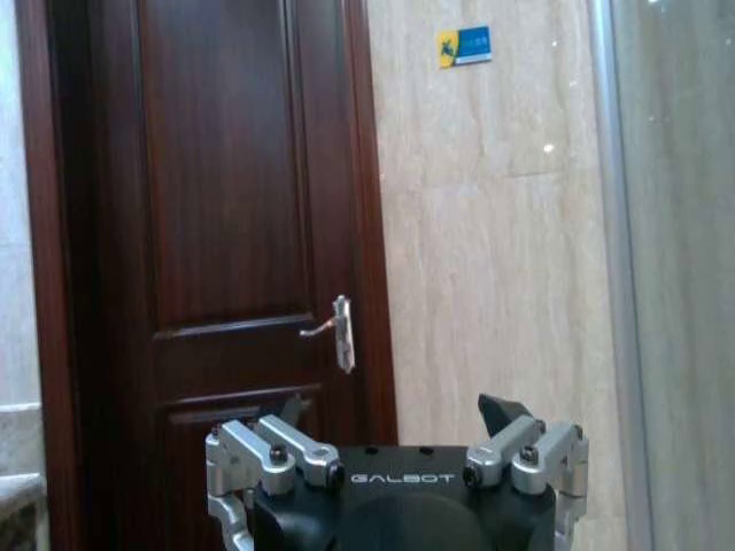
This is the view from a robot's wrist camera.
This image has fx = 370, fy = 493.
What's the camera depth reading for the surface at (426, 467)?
13.2 centimeters.
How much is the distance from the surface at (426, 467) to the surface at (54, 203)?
106.8 centimeters.
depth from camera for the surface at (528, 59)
84.1 centimeters.
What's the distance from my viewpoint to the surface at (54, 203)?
85.5 centimeters.
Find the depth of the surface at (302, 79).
94.9 centimeters.
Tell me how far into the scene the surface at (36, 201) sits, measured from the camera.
85.4 centimeters.
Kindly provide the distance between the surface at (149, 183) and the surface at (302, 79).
45.1 centimeters.
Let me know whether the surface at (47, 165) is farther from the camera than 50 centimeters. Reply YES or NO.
YES.
